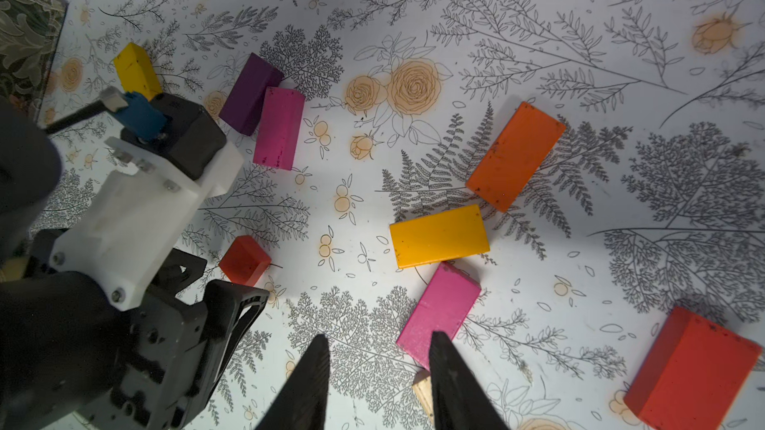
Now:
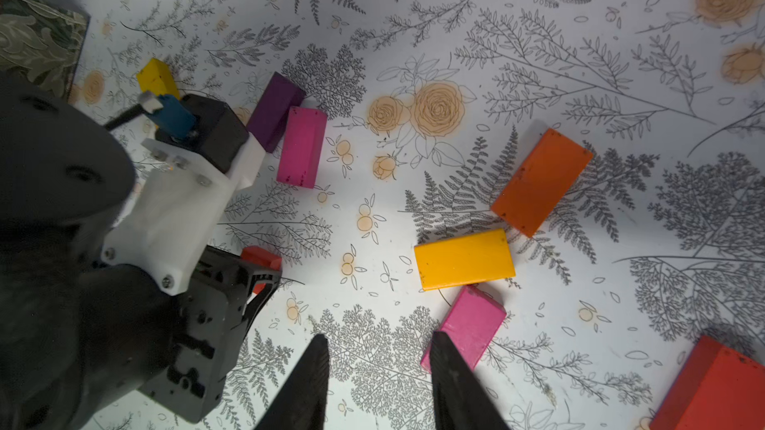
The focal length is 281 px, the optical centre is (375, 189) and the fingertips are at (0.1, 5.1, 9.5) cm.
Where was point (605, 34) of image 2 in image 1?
[578, 8]
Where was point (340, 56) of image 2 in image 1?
[317, 37]
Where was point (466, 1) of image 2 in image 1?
out of view
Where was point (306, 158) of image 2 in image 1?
[283, 140]
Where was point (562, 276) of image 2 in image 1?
[538, 251]
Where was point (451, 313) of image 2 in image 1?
[427, 291]
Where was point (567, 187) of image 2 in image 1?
[541, 161]
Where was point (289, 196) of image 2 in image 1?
[267, 179]
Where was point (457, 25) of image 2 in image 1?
[433, 3]
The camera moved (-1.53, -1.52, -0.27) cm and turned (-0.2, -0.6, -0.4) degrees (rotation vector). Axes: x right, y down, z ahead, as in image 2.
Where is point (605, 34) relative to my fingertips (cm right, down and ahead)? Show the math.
Match in image 1: (578, 8)
Lens distortion: small
With the camera's turn undone = (578, 8) rotated by (0.2, 0.6, 0.4) degrees = (584, 7)
Parallax in y = 7 − 34 = -27 px
Pixels from centre = 7 − 189 = -182 px
Depth = (focal length × move down − pixels from centre × move ahead) ÷ parallax = (281 × (-1.52) − (-182) × (-0.27)) ÷ (-27) = (-427.12 − 49.14) ÷ (-27) = -476.26 ÷ (-27) = 17.6 cm
Right of the camera ≈ 14.4 cm
Down from the camera ≈ -9.1 cm
From the fingertips = (right, down, depth) − fingertips = (14.4, -9.1, 17.6) − (0.1, 5.1, 9.5) = (14.3, -14.2, 8.1) cm
Between the fingers? no
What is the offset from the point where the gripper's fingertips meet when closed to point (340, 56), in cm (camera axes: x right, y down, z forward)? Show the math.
Match in image 1: (317, 37)
Lens distortion: small
With the camera's turn undone = (317, 37) rotated by (0.2, 0.6, 0.4) degrees = (321, 36)
Parallax in y = 36 − 56 = -20 px
Pixels from centre = 36 − 189 = -153 px
Depth = (focal length × move down − pixels from centre × move ahead) ÷ parallax = (281 × (-1.52) − (-153) × (-0.27)) ÷ (-20) = (-427.12 − 41.31) ÷ (-20) = -468.43 ÷ (-20) = 23.4 cm
Right of the camera ≈ -3.0 cm
Down from the camera ≈ -10.3 cm
From the fingertips = (right, down, depth) − fingertips = (-3.0, -10.3, 23.4) − (0.1, 5.1, 9.5) = (-3.1, -15.4, 13.9) cm
Between the fingers? no
